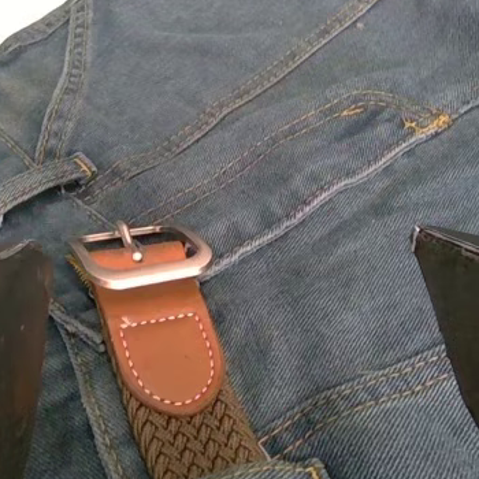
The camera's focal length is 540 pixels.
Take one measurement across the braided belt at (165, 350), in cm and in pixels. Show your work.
Physical span ≈ 2.9 cm
Edge pixels: (115, 366), (216, 334)
Span in pixels = √((216 - 115)² + (366 - 334)²) = 106 px
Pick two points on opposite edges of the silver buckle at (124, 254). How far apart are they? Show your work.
Physical span ≈ 3.9 cm
Edge pixels: (80, 263), (202, 241)
Span in pixels = √((202 - 80)² + (263 - 241)²) = 124 px
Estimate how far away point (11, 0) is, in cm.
32.7
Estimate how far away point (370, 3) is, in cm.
27.6
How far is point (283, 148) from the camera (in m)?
0.215
